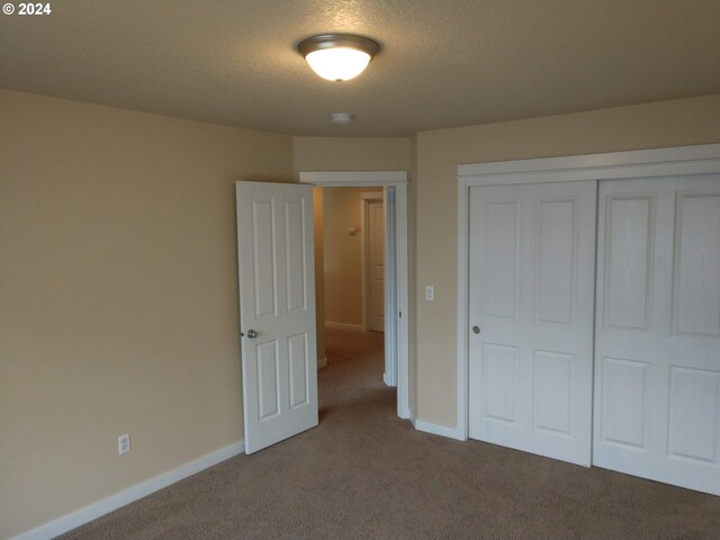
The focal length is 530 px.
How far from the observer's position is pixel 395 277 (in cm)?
498

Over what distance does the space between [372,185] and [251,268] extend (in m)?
1.27

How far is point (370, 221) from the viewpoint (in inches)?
317

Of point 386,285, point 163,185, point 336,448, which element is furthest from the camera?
point 386,285

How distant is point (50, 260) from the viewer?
2.81 metres

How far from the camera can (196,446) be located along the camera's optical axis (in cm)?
365

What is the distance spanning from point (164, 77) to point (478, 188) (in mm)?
2316

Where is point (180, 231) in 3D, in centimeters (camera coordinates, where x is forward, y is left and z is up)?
(348, 118, 26)

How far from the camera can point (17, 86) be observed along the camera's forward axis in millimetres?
2570

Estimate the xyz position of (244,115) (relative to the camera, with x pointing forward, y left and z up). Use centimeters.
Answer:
(337, 74, 99)

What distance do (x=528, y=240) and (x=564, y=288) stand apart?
16.4 inches

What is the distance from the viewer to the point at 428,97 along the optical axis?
2938 millimetres

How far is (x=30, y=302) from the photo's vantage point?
2738 millimetres

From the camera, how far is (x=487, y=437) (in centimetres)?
405

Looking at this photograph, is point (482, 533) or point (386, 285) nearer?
point (482, 533)

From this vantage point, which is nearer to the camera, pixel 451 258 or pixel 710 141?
pixel 710 141

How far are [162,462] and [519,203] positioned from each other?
2.99 meters

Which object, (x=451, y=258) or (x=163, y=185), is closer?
(x=163, y=185)

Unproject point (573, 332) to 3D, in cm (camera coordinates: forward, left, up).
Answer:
(362, -146, -43)

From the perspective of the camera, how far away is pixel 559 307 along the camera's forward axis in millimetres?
3658

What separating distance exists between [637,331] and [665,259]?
0.49 metres

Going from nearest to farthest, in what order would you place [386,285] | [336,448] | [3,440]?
[3,440] → [336,448] → [386,285]

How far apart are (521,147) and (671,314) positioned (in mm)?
1444
